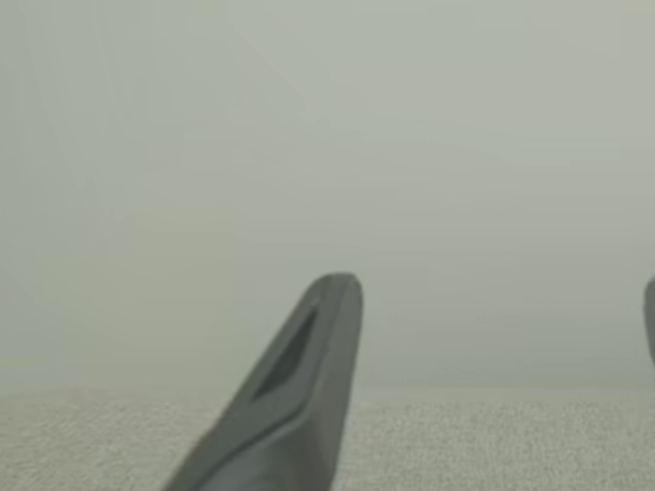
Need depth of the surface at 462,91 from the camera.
63.6 cm, roughly.

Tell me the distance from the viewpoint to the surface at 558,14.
I'd estimate 59.0 cm.

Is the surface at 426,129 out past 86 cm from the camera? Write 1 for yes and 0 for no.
0

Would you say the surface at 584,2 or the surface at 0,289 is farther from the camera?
The surface at 0,289 is more distant.

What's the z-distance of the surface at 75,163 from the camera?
The depth is 76.0 cm.

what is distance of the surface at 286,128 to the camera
Depth: 69.2 cm.

